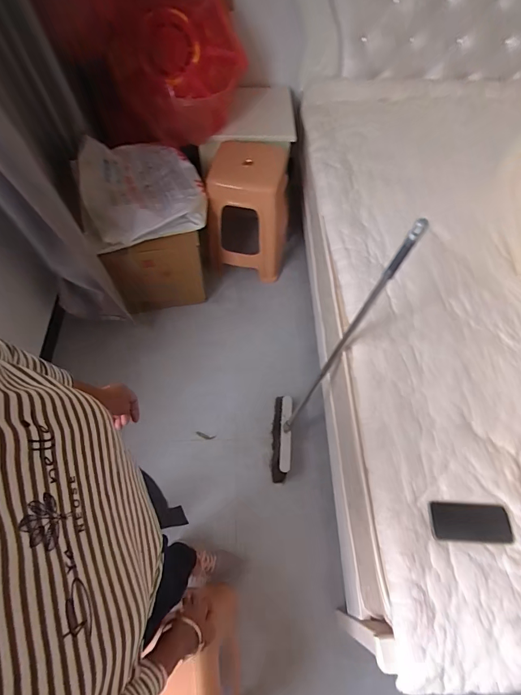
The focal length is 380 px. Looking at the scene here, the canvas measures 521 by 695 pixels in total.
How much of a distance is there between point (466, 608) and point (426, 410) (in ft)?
1.35

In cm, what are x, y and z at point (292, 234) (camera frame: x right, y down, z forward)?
(14.8, -52.3, 173.6)

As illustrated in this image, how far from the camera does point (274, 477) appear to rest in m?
1.34

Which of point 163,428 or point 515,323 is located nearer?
point 515,323

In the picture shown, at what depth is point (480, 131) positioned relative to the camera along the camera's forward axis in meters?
1.31

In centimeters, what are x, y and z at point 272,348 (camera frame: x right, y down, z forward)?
(5.4, 0.3, 164.1)

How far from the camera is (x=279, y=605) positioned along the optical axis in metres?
0.98

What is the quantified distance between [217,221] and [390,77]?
1.00 meters

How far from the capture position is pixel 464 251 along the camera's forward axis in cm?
118.3

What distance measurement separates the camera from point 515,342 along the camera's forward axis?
1.06m

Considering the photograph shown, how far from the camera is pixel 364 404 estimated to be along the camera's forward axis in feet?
3.20

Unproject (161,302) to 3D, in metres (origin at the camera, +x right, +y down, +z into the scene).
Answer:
(-0.431, -0.196, 1.635)

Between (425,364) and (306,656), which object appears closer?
(425,364)

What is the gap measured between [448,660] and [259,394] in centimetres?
97.3

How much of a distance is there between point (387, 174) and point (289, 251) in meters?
0.54

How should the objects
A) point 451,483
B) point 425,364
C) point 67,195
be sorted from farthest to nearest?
point 67,195
point 425,364
point 451,483

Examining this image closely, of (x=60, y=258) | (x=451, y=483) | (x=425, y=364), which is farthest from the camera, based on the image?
(x=60, y=258)

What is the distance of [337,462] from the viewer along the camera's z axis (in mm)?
1094

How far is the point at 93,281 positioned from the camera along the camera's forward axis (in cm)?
145.2

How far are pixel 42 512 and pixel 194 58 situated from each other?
163.0cm

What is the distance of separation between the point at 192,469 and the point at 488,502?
2.983ft

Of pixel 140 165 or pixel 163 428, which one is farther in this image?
pixel 140 165

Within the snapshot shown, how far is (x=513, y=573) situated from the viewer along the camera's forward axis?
77.3cm
